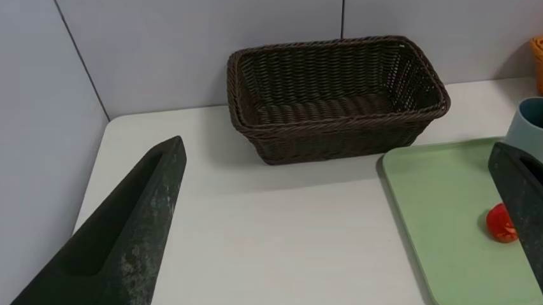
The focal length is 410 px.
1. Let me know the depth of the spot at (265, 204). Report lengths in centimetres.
56.1cm
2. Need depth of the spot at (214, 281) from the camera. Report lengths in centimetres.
48.2cm
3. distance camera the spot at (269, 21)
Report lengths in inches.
24.9in
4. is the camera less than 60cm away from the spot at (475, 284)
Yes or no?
yes
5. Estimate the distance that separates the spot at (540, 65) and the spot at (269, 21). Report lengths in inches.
17.8in
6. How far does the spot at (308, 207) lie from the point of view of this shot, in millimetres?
549mm
